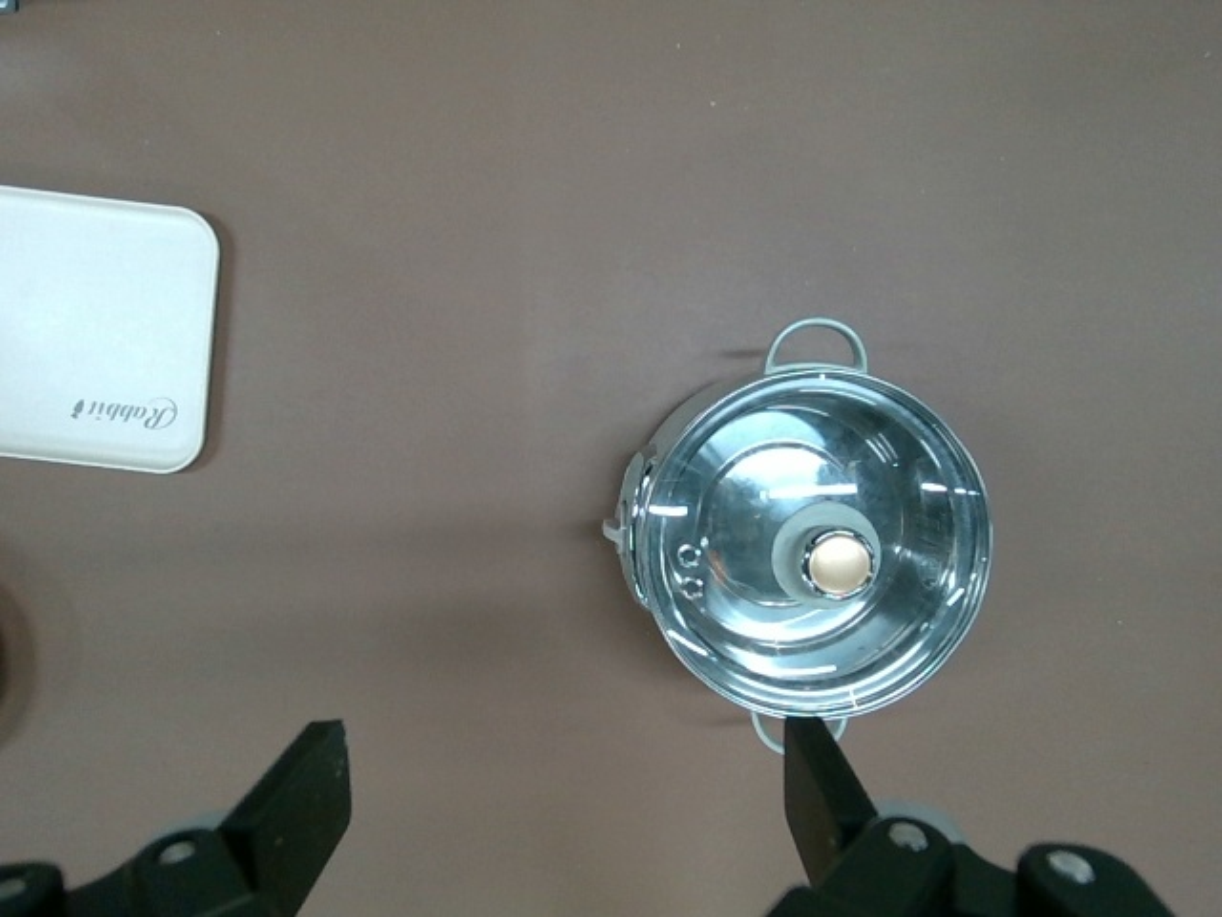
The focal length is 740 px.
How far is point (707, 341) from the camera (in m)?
0.622
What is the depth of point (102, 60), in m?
0.604
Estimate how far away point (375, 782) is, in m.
0.642
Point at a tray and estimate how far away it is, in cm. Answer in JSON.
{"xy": [98, 329], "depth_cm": 61.0}
